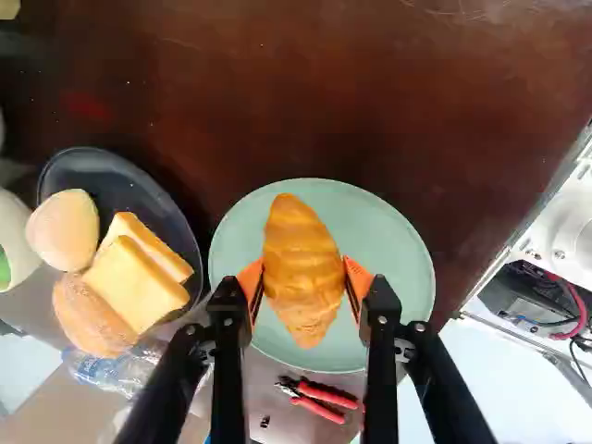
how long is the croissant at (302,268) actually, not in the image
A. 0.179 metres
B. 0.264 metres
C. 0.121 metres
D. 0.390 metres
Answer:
C. 0.121 metres
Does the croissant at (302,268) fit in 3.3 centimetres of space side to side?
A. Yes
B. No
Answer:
B. No
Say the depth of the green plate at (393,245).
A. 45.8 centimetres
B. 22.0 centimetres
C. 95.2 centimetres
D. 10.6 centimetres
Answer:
B. 22.0 centimetres
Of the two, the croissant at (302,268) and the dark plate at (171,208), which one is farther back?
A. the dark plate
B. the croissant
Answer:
A. the dark plate
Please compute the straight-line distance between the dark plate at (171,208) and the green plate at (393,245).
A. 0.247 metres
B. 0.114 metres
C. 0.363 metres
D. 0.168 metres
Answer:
A. 0.247 metres
